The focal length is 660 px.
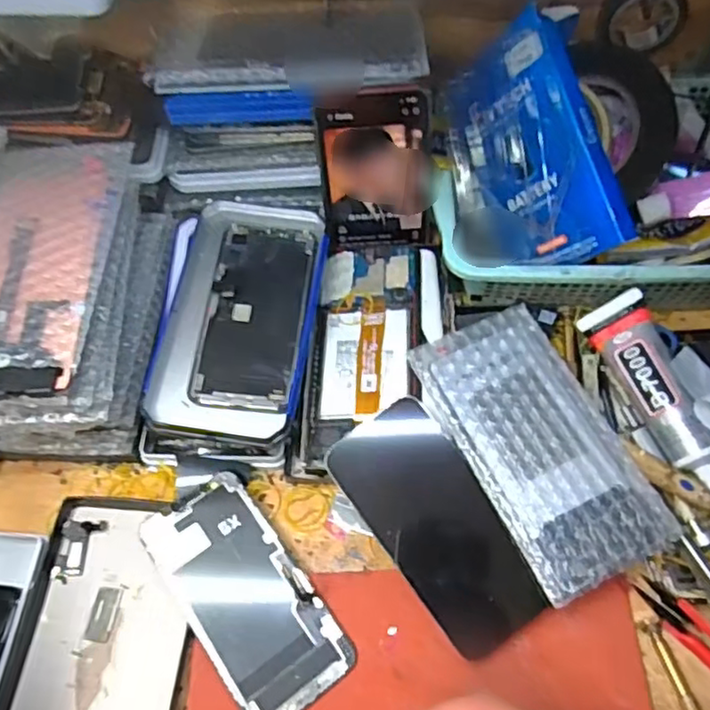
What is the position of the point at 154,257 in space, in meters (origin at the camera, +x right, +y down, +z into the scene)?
(-0.142, -0.069, 0.465)

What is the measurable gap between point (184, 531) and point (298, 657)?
0.102 metres

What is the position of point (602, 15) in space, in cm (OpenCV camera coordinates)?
(17.3, -23.7, 45.8)

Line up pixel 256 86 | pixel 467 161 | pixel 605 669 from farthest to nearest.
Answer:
pixel 467 161
pixel 256 86
pixel 605 669

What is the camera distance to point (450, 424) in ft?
1.311

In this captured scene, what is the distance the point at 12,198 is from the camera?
0.405 meters

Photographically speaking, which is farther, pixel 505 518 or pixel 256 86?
pixel 256 86

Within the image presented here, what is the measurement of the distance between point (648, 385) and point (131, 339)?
0.337 m

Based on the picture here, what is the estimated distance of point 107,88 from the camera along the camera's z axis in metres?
0.450

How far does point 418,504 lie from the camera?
387 mm

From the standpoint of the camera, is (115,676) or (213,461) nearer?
(115,676)

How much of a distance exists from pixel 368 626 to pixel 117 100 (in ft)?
1.250

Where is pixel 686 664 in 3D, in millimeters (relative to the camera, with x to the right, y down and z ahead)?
(185, 173, 366)

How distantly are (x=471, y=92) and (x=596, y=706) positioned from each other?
384mm

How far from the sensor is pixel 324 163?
0.445 metres

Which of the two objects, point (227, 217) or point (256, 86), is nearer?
point (256, 86)

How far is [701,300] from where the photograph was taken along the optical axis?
0.458 m

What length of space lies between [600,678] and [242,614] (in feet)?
0.677

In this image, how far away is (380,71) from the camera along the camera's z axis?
1.314 ft

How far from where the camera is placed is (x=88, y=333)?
37.7cm

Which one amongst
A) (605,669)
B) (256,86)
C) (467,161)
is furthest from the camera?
(467,161)

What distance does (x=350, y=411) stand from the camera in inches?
16.80

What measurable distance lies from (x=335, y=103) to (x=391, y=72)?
3.9 cm
